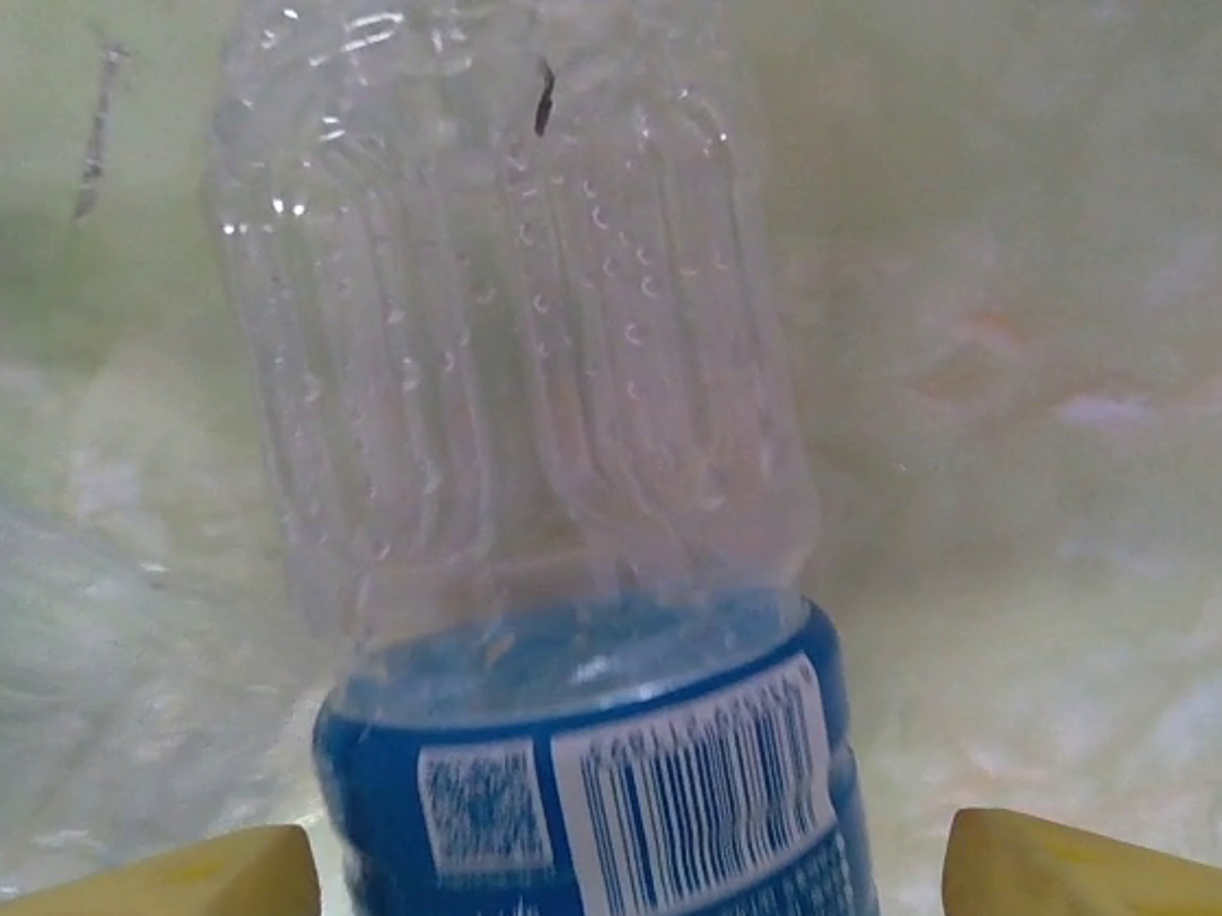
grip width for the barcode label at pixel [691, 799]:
1.9cm
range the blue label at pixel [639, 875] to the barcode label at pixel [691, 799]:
0.8cm
